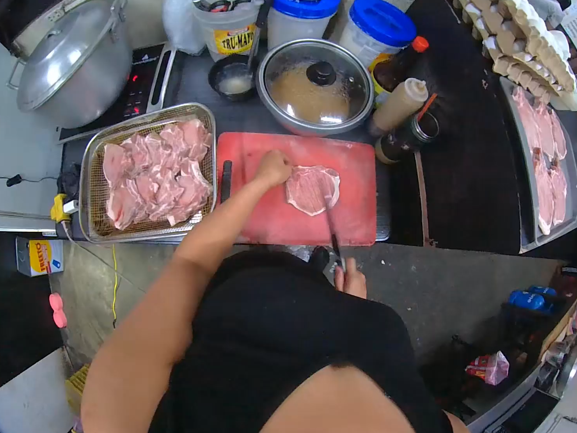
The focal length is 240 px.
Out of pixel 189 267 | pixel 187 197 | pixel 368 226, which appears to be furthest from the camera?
pixel 368 226

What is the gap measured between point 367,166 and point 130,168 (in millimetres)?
574

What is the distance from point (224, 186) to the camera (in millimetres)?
554

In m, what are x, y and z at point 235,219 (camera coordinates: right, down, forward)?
(-0.082, 0.004, 0.363)

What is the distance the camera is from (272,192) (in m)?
0.559

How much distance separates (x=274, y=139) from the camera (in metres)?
0.548

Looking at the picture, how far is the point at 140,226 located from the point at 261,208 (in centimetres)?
28.6

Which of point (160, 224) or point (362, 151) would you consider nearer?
point (160, 224)

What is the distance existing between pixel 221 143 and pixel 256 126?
121 mm

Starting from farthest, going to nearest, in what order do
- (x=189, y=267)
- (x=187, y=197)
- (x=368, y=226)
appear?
(x=368, y=226) → (x=187, y=197) → (x=189, y=267)

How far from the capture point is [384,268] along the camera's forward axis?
1.367m

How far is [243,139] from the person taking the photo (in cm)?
54.5

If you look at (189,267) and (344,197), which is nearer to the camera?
(189,267)

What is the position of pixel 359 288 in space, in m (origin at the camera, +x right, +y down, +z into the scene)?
(0.141, 0.144, 0.450)

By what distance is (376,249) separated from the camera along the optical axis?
136.0 centimetres

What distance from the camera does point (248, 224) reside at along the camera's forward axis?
1.771 ft

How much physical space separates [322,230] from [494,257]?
174.0 centimetres

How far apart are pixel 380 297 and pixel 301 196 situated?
116.6cm

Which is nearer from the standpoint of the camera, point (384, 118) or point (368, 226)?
point (384, 118)

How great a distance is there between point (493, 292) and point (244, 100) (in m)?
2.208

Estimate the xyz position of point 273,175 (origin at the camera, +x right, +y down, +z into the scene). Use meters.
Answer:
(-0.028, -0.075, 0.435)

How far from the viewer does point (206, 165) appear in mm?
466

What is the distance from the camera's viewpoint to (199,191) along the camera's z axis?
0.444 m
